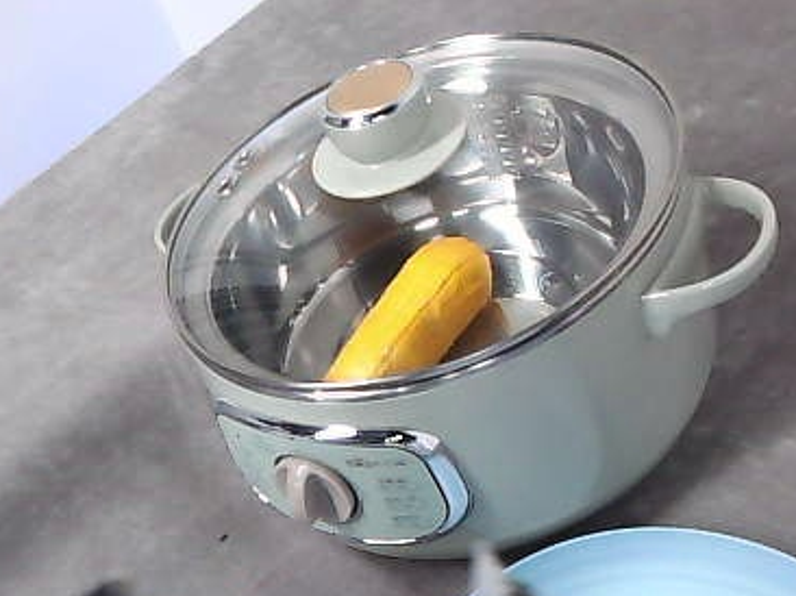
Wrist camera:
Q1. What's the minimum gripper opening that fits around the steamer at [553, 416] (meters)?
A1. 0.245 meters.

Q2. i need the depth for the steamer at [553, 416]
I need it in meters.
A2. 0.387 meters.

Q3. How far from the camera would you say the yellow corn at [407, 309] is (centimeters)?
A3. 47.5 centimeters.

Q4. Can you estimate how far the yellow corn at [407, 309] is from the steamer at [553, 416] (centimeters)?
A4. 11.3 centimeters.

